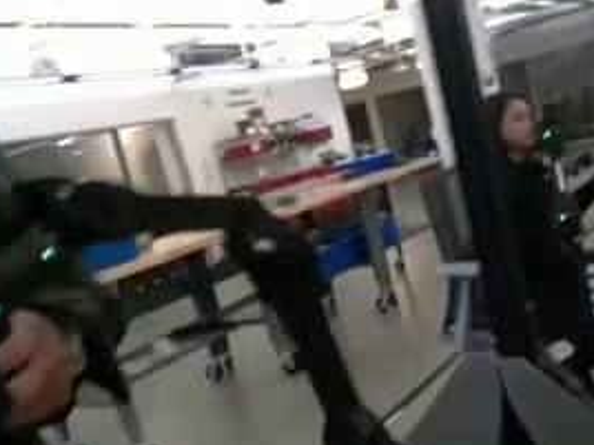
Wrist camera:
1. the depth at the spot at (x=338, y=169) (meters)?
Around 5.498 meters.
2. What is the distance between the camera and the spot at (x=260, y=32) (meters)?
Around 5.434 meters.
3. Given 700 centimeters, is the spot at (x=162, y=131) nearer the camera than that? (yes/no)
Yes.
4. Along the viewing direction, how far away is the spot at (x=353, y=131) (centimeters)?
Around 551.0 centimeters.
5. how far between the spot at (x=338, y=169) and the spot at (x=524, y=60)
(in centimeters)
Around 157.8 centimeters.
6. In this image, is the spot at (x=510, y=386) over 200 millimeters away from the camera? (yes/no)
No.
